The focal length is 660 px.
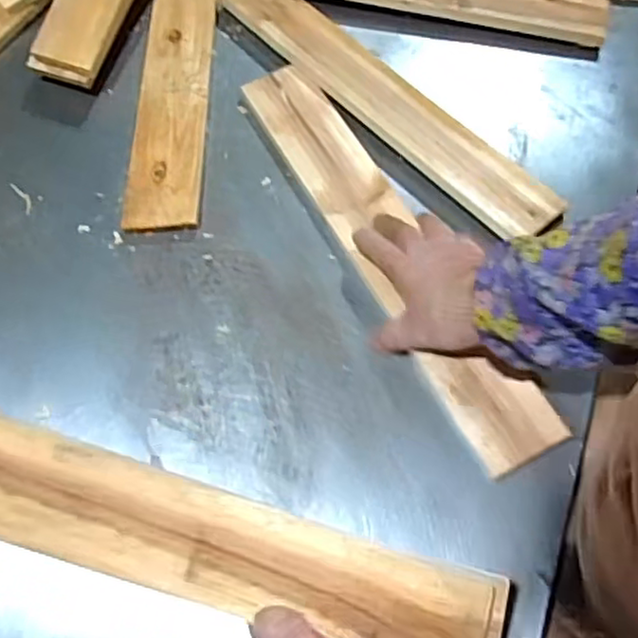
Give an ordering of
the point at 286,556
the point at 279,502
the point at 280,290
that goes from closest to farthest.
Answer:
the point at 286,556
the point at 279,502
the point at 280,290

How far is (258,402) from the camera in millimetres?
612

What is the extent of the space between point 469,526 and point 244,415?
8.48 inches

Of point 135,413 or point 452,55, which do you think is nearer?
point 135,413

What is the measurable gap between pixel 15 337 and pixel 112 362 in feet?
0.330

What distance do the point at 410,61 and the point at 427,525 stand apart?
503 millimetres

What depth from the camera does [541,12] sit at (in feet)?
2.436

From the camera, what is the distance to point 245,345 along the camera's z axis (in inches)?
24.81

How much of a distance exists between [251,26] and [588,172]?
414 mm

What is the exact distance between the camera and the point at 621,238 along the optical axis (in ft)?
1.456

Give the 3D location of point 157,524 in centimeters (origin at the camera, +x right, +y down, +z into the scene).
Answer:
(-12.0, 15.2, 50.2)

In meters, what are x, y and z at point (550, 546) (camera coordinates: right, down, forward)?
(0.190, 0.186, 0.566)

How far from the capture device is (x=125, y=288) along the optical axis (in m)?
0.653

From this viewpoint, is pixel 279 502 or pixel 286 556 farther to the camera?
pixel 279 502

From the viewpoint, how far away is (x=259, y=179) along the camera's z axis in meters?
0.695

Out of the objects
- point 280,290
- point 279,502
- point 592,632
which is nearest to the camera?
point 592,632

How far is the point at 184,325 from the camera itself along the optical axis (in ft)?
2.086

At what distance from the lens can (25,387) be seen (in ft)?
2.020

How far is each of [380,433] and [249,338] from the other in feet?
0.494

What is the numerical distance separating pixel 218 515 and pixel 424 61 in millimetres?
548

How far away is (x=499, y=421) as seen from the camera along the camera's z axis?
588 millimetres

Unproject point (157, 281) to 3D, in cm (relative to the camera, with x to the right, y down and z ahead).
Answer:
(-16.2, -3.9, 65.5)
